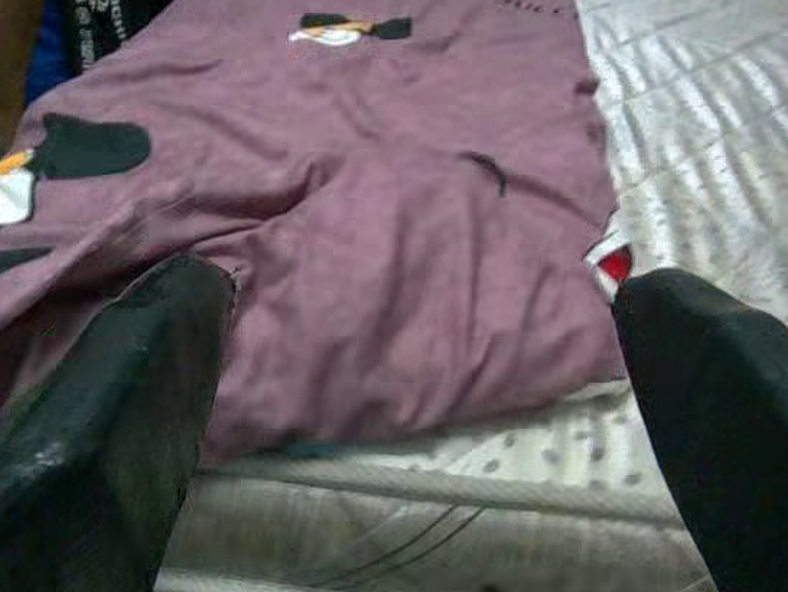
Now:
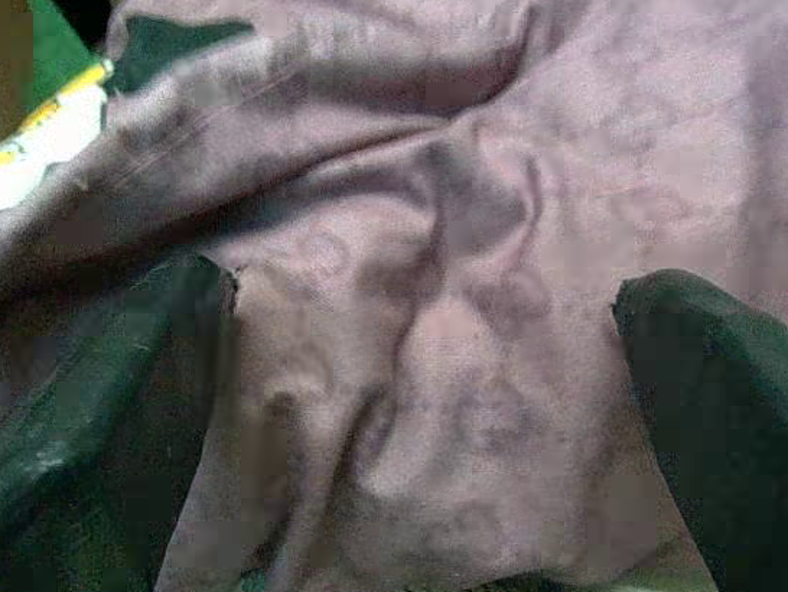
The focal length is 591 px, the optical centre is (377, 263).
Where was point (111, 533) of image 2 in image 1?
on the gripper
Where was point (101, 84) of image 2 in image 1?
[27, 167]
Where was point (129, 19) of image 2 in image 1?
[45, 114]
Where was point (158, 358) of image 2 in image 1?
on the gripper
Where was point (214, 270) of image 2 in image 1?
on the gripper
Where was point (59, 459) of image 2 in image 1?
on the gripper
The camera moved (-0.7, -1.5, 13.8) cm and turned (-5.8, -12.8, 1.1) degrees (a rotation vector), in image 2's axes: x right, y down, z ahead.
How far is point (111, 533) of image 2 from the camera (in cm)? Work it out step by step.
Match in image 1: it moves with the camera, so can't triangulate
Depth ≈ 6.0 cm
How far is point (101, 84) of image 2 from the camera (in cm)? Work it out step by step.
Match in image 1: (27, 167)
Lens distortion: small
Without the rotation = (27, 167) rotated by (5.8, 12.8, -1.1) degrees = (180, 122)
Disparity in x = 180 - 101 = 79 px
Pixels from centre = 180 - 377 = -197 px
Depth = (focal length · move right - pixels from centre · move ahead) / disparity = (591 · (-0.7) - (-197) · 13.8) / 79 = (-413.7 - (-2718.6)) / 79 = 2304.9 / 79 = 29.2 cm
